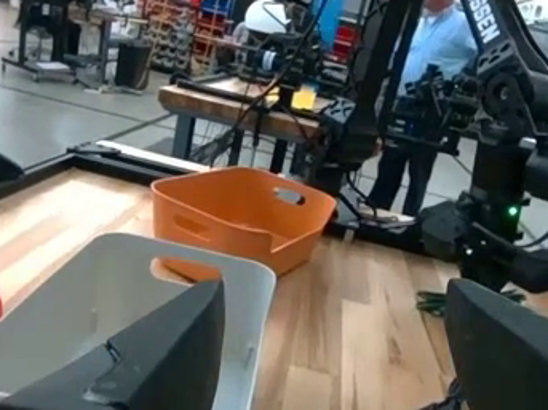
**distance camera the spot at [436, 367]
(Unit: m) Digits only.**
0.472

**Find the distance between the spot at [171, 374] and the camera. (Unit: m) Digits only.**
0.074

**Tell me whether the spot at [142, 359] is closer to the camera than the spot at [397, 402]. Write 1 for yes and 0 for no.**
1

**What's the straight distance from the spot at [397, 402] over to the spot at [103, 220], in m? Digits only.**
0.402

